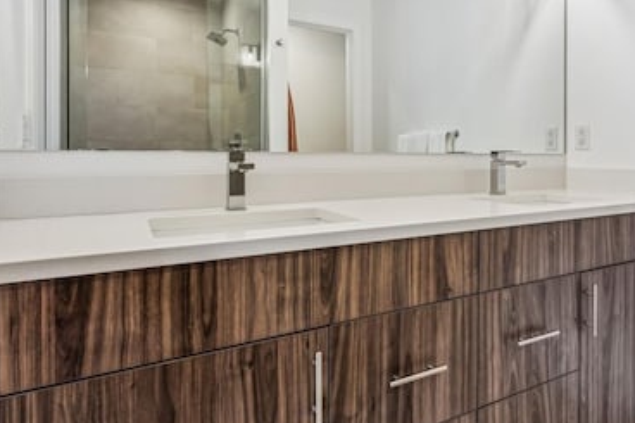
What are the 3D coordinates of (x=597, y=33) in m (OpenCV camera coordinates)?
(1.18, -0.75, 1.84)

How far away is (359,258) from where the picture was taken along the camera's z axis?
1.03 metres

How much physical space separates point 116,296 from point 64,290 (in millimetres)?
69

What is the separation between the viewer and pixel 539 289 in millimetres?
1247

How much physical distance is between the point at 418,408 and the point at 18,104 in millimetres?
1197

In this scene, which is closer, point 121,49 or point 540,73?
point 121,49

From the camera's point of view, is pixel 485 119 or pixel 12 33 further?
pixel 485 119

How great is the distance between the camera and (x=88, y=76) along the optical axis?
1380mm

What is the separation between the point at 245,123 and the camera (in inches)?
59.9

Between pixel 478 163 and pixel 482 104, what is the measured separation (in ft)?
0.79

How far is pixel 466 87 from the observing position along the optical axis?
6.07ft

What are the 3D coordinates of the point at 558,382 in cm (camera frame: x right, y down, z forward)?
(67, 48, 131)

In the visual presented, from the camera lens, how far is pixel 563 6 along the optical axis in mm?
1992

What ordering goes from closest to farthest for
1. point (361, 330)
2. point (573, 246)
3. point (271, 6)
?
point (361, 330) → point (573, 246) → point (271, 6)

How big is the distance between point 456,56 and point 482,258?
99 centimetres

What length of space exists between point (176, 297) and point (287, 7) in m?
1.03

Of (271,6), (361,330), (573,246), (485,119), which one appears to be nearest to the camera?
(361,330)

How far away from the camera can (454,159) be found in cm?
185

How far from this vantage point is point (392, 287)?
1.06m

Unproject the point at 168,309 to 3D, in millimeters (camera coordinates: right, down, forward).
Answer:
(-236, 159, 891)

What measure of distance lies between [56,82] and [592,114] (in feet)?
6.24

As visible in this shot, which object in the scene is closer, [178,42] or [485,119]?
[178,42]

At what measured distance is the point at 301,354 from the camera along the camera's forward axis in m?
0.99
